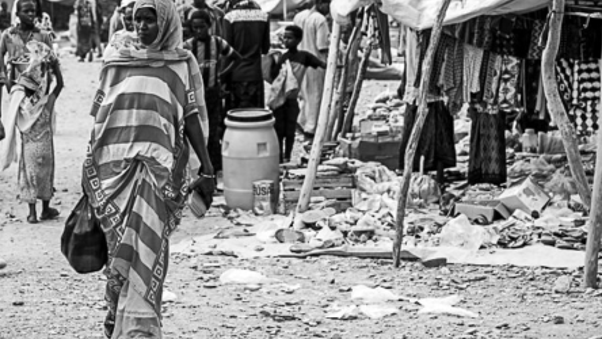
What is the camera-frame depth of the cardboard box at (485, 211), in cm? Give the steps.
Opposite edges: (453, 212), (510, 211)
Real span across the view ≈ 39.2 cm
Apparent span = sqrt((510 - 453)^2 + (212 - 211)^2) = 57 px
Focal length ≈ 1180 px
Depth = focal length * real span / apparent span = 1180 * 39.2 / 57 = 811.5 cm
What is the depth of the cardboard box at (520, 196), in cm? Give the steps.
Opposite edges: (508, 187), (537, 216)
Real span across the view ≈ 28.1 cm
Apparent span = sqrt((537 - 508)^2 + (216 - 187)^2) = 41 px
Depth = focal length * real span / apparent span = 1180 * 28.1 / 41 = 808.7 cm
